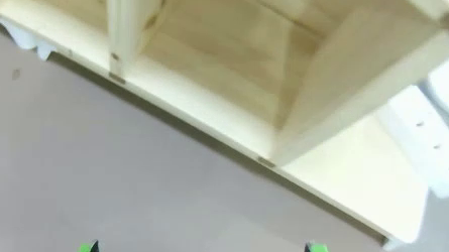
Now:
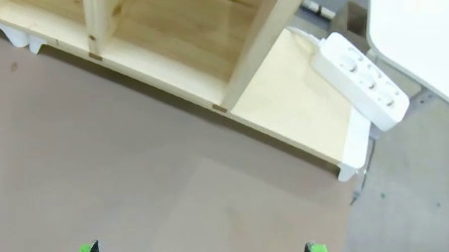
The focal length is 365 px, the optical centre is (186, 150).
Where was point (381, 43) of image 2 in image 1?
[440, 86]
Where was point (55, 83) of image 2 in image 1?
[65, 100]
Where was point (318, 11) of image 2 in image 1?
hidden
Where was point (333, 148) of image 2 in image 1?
[387, 218]
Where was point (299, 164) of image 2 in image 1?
[344, 229]
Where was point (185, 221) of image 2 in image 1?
out of view
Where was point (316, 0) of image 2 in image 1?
hidden
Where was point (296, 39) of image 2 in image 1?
hidden
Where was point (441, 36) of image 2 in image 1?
out of view
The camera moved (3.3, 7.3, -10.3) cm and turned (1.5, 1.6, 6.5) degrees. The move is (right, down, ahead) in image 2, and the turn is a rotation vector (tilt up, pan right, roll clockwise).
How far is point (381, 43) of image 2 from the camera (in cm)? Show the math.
In image 1: (440, 86)
Lens distortion: too large to triangulate
Estimated depth ≈ 71.6 cm
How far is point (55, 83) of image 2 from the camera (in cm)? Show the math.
In image 1: (65, 100)
Lens distortion: too large to triangulate
Estimated depth ≈ 54.0 cm
